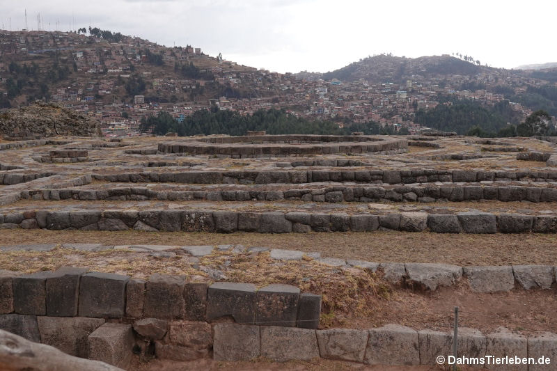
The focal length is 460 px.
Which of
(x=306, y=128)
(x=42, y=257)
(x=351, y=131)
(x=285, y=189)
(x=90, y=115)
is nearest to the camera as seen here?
(x=42, y=257)

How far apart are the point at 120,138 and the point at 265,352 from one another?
28.5 meters

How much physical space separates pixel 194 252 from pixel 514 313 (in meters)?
4.21

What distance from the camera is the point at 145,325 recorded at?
5.23 meters

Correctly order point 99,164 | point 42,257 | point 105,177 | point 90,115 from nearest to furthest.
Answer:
1. point 42,257
2. point 105,177
3. point 99,164
4. point 90,115

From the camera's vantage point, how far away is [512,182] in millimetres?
10945

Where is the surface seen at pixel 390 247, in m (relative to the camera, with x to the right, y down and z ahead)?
(1.78, 0.99, 7.34)

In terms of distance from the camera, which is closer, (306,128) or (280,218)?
(280,218)

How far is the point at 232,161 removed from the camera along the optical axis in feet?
51.4

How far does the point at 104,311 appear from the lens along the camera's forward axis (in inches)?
211

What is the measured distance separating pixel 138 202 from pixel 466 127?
72.0 meters

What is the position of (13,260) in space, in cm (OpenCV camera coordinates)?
(-350, 99, 607)

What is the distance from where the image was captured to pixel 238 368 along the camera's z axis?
496 centimetres

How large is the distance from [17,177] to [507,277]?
12.8m

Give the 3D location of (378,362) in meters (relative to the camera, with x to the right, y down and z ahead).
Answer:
(1.07, 1.89, 4.92)

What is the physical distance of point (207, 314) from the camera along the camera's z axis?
5.20 meters

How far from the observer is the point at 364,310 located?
5.39 m

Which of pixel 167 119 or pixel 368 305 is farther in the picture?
pixel 167 119

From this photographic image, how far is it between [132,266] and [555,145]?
78.3 ft

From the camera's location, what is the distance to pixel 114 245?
712 cm

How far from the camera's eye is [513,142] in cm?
2531

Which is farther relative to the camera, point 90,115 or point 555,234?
point 90,115

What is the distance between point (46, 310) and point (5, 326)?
0.52 m
